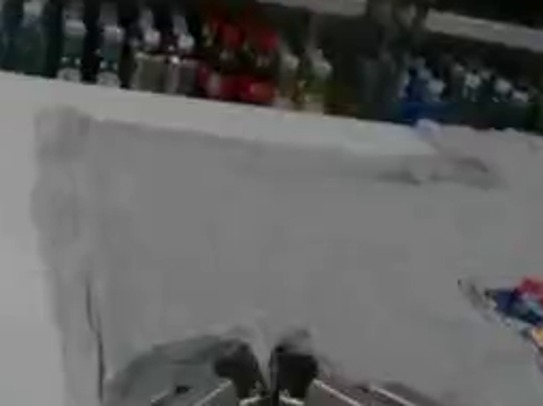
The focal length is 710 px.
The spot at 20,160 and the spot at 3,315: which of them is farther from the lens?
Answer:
the spot at 20,160
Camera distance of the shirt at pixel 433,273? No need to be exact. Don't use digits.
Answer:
eighteen inches
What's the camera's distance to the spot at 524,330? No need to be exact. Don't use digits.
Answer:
seventeen inches
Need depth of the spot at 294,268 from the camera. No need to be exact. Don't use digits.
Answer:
seventeen inches
